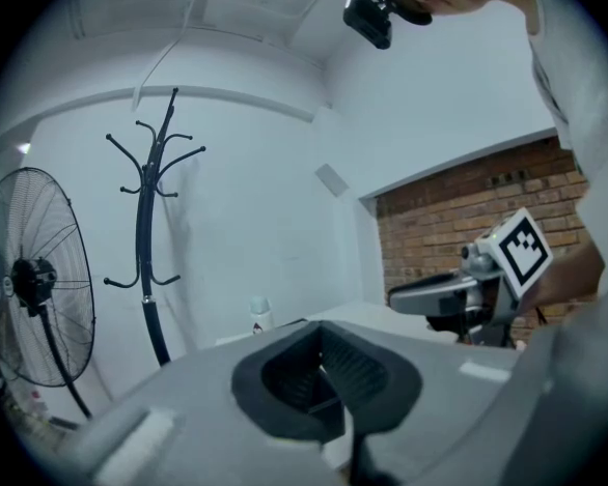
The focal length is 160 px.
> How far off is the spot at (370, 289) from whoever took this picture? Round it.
Roughly 90 cm.
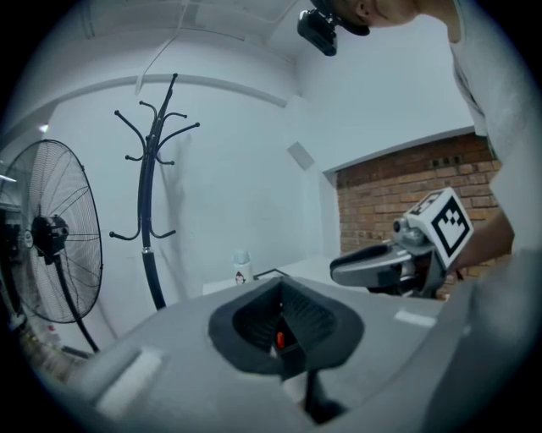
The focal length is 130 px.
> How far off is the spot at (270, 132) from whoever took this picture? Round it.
Roughly 90 cm.
